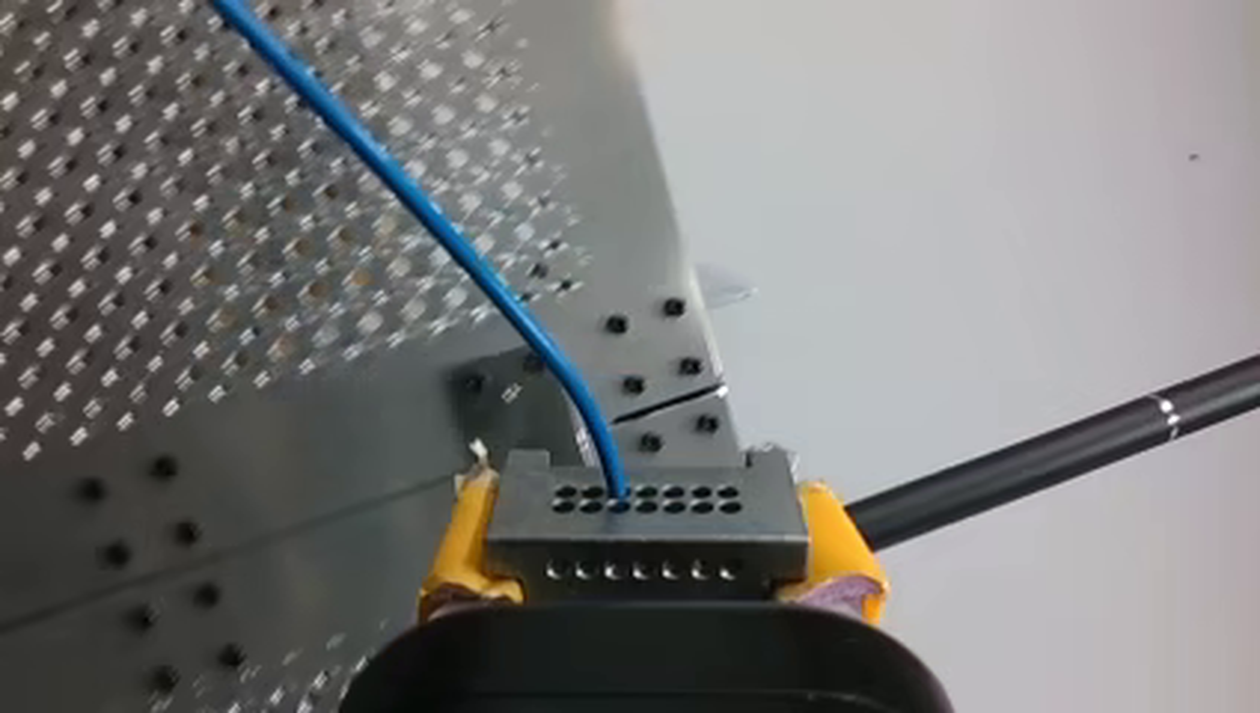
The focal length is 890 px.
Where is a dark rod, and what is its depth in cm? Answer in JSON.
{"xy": [1071, 447], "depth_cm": 51.1}
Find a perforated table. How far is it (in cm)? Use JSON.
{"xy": [179, 298], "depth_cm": 39.5}
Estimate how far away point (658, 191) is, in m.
0.429
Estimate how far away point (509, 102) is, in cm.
41.3
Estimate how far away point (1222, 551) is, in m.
0.531
